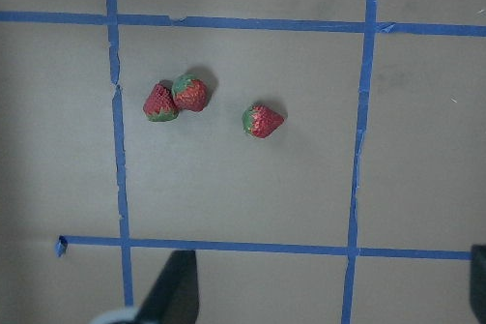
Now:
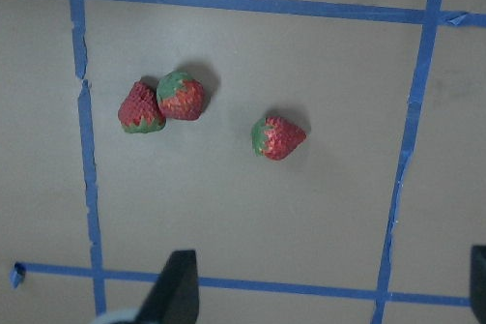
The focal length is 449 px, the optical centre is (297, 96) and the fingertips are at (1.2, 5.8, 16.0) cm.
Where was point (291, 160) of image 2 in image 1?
[273, 139]
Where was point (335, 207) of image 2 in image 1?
[310, 177]
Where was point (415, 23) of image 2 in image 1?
[359, 32]
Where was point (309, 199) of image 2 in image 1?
[289, 171]
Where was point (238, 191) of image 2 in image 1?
[233, 167]
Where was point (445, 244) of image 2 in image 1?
[398, 204]
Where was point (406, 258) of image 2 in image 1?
[368, 218]
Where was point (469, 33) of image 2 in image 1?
[398, 37]
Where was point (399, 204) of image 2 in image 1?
[359, 172]
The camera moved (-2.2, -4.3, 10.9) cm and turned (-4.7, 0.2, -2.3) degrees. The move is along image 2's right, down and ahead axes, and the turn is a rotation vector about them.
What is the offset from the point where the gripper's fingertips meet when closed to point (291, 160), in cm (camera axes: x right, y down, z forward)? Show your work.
Match in image 1: (273, 139)
Lens distortion: small
Without the rotation = (273, 139) rotated by (4.7, -0.2, 2.3) degrees = (271, 101)
Parallax in y = 101 - 160 = -59 px
Pixels from centre = 101 - 96 = 5 px
Depth = (focal length · move down - pixels from centre · move ahead) / parallax = (449 · (-4.3) - 5 · 10.9) / (-59) = (-1930.7 - 54.5) / (-59) = -1985.2 / (-59) = 33.6 cm
Right of the camera = (x - centre x) · depth / focal length = (291 - 297) · 33.6 / 449 = -0.4 cm
Down from the camera = (y - centre y) · depth / focal length = (160 - 96) · 33.6 / 449 = 4.8 cm
Offset = (right, down, depth) - fingertips = (-0.4, 4.8, 33.6) - (1.2, 5.8, 16.0) = (-1.6, -1.0, 17.6) cm
Is that point where the fingertips would close? no
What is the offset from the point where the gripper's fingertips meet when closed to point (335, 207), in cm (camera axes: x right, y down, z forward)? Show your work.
Match in image 1: (310, 177)
Lens distortion: small
Without the rotation = (310, 177) rotated by (4.7, -0.2, 2.3) degrees = (306, 140)
Parallax in y = 140 - 207 = -67 px
Pixels from centre = 140 - 96 = 44 px
Depth = (focal length · move down - pixels from centre · move ahead) / parallax = (449 · (-4.3) - 44 · 10.9) / (-67) = (-1930.7 - 479.6) / (-67) = -2410.3 / (-67) = 36.0 cm
Right of the camera = (x - centre x) · depth / focal length = (335 - 297) · 36.0 / 449 = 3.0 cm
Down from the camera = (y - centre y) · depth / focal length = (207 - 96) · 36.0 / 449 = 8.9 cm
Offset = (right, down, depth) - fingertips = (3.0, 8.9, 36.0) - (1.2, 5.8, 16.0) = (1.8, 3.1, 20.0) cm
Is that point where the fingertips would close? no
